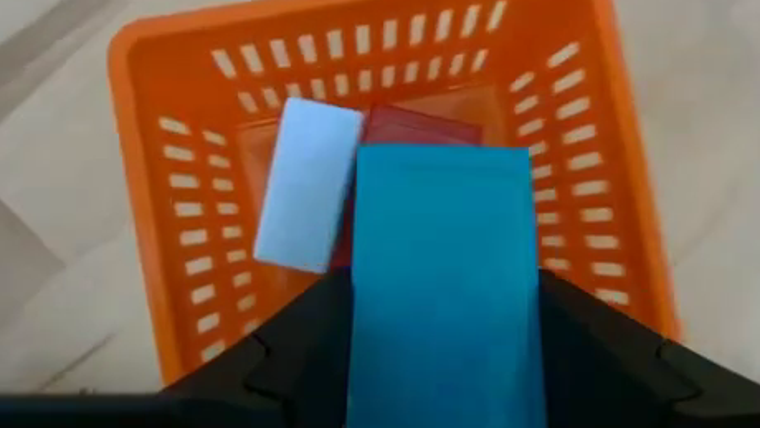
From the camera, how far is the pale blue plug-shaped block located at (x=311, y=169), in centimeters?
Around 10.7 centimeters.
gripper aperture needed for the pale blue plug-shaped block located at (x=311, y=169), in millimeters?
It's about 15 millimeters across.
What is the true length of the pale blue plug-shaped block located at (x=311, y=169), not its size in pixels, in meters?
Roughly 0.033 meters at its longest.
